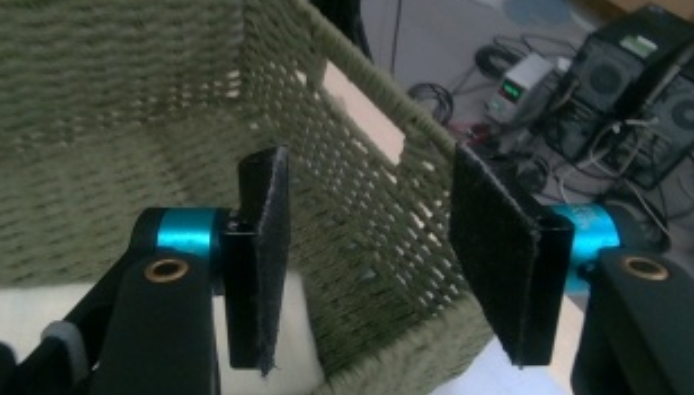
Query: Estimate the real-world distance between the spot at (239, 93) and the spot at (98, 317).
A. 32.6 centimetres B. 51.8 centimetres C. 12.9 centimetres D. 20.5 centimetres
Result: A
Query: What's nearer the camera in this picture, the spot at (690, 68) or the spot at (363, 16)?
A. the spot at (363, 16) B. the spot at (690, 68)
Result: B
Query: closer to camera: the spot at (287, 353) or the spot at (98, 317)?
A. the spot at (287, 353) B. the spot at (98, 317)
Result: B
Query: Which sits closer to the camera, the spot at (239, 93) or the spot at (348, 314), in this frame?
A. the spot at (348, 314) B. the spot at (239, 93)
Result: A
